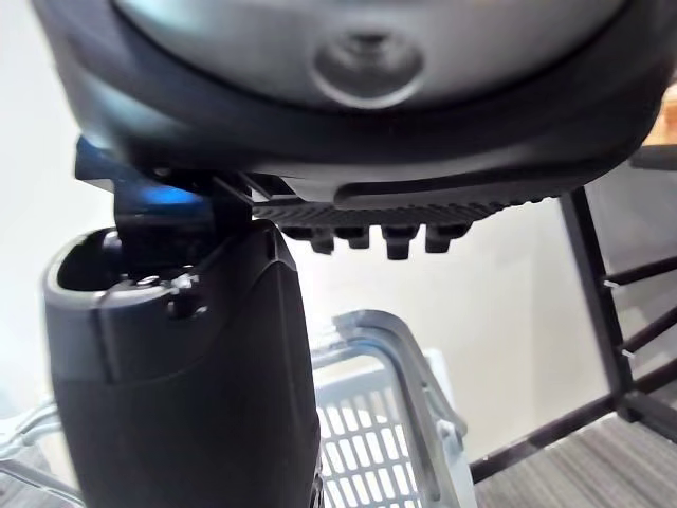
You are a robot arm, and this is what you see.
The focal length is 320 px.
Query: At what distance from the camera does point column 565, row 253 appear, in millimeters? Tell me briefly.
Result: The distance from the camera to point column 565, row 253 is 707 millimeters.
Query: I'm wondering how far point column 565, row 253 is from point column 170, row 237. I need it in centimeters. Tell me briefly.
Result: Between point column 170, row 237 and point column 565, row 253, the distance is 82.6 centimeters.
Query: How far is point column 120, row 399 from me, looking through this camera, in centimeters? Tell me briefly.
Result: Point column 120, row 399 appears at a camera distance of 4.8 centimeters.
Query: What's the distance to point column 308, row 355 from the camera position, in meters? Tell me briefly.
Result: Point column 308, row 355 lies at roughly 0.086 meters from the camera.
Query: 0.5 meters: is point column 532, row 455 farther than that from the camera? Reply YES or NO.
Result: YES
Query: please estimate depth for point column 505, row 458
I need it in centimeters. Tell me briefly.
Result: The z-distance from the camera to point column 505, row 458 is 69.3 centimeters.
